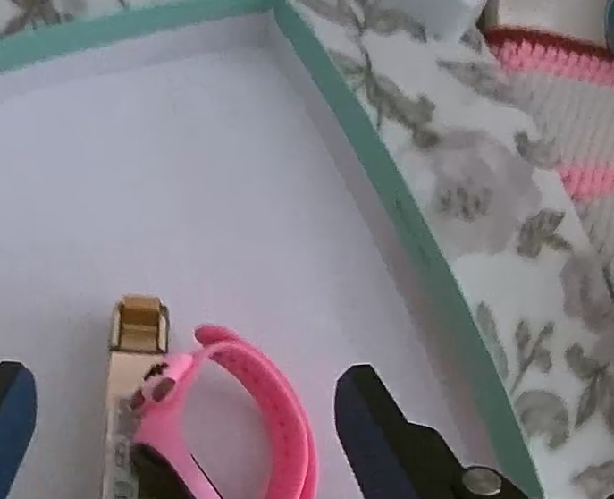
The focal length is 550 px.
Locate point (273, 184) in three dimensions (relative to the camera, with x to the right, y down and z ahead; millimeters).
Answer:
(-12, -24, 203)

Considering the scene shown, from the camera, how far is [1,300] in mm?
161

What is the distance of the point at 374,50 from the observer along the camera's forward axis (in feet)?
0.821

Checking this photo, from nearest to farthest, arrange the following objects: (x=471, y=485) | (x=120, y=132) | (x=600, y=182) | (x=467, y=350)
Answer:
(x=471, y=485) → (x=467, y=350) → (x=120, y=132) → (x=600, y=182)

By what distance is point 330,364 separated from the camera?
0.180m

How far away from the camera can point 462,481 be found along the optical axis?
0.261ft

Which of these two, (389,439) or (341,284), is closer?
(389,439)

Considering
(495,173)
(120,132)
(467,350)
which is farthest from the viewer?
(495,173)

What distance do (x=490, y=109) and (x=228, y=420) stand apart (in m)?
0.185

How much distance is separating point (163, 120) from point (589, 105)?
9.73 inches

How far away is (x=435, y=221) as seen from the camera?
0.216 m

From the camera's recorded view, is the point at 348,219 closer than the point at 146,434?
No

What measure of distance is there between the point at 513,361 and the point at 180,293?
126mm

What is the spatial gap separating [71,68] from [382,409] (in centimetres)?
17.7

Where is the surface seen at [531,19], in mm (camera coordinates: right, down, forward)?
(142, -133, 292)

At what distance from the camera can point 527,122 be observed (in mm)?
254

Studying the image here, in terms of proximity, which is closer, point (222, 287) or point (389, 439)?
point (389, 439)

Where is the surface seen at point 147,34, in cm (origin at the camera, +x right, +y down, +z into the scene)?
(-6.1, -8.6, 20.1)

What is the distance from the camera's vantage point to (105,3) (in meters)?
0.227

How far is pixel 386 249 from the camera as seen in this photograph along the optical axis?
7.85 inches

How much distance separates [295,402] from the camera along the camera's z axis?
155mm

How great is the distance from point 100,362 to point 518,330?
154 mm
